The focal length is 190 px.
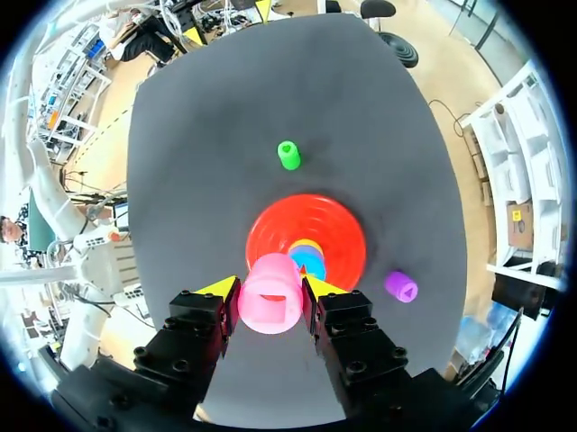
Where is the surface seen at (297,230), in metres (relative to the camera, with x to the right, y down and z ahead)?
(0.026, 0.028, 0.252)

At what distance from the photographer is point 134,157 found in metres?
0.35

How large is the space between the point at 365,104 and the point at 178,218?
1.272 ft

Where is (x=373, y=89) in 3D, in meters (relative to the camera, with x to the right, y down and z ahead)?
(0.174, -0.219, 0.262)

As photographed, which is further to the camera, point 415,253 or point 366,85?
point 366,85

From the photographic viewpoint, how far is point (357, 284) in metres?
0.25

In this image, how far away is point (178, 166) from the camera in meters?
0.32

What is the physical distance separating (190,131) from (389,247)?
405 mm

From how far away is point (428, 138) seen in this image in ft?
0.78

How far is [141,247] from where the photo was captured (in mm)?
332

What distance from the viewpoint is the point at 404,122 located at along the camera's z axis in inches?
9.80

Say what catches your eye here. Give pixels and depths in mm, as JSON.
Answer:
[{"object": "pink cylinder", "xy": [271, 310], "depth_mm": 83}]

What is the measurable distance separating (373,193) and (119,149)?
1.94 meters

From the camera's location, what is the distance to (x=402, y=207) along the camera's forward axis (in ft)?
0.81

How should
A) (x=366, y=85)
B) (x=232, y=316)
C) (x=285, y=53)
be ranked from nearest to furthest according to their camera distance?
(x=232, y=316), (x=366, y=85), (x=285, y=53)

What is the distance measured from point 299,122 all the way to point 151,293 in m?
0.45

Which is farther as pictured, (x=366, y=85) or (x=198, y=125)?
(x=198, y=125)

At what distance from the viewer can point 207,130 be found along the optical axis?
0.32 meters
